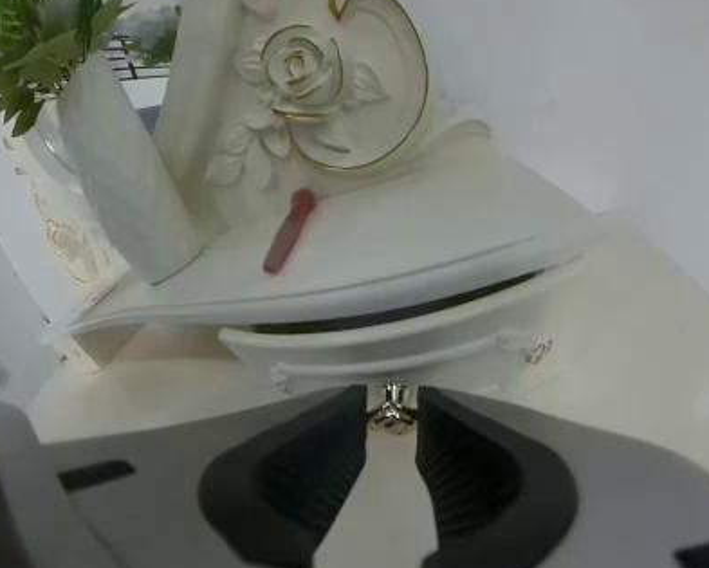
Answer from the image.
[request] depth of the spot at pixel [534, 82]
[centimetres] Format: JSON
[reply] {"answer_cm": 15.3}
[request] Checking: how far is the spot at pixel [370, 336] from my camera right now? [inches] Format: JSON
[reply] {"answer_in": 4.4}
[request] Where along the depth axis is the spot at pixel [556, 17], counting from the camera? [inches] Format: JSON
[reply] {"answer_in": 4.5}
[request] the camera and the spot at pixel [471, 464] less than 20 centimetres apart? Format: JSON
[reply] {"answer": true}
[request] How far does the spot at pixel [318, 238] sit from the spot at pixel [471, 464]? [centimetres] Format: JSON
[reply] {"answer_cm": 12.3}
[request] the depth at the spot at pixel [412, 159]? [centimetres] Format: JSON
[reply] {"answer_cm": 18.3}
